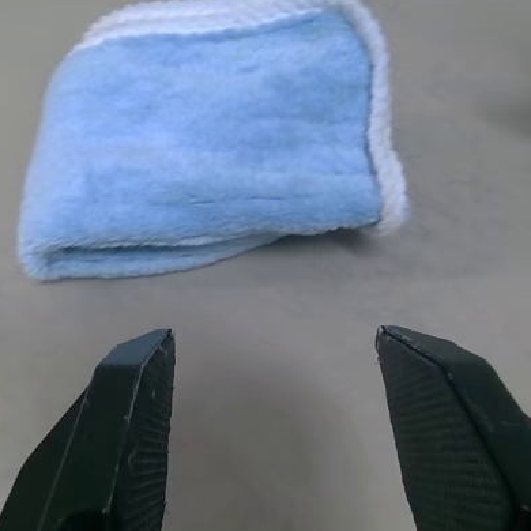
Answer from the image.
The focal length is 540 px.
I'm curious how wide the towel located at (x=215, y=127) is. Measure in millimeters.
approx. 137 millimeters
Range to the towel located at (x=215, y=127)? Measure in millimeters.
approx. 200 millimeters
